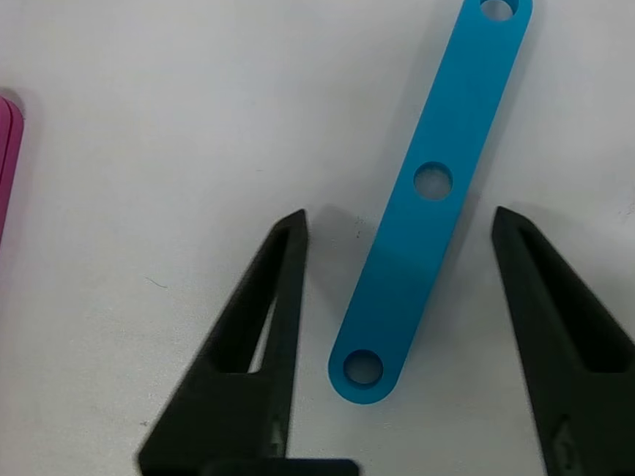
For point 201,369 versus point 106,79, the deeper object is point 106,79.
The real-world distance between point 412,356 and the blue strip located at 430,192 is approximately 4.4 centimeters.
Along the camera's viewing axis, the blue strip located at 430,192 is 12.5 centimeters out.
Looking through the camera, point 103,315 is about 13.5 centimeters away.
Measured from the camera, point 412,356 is 12.3 centimeters away.
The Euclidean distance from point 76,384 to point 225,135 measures 7.8 centimeters.
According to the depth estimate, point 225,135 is 13.6 centimeters from the camera.
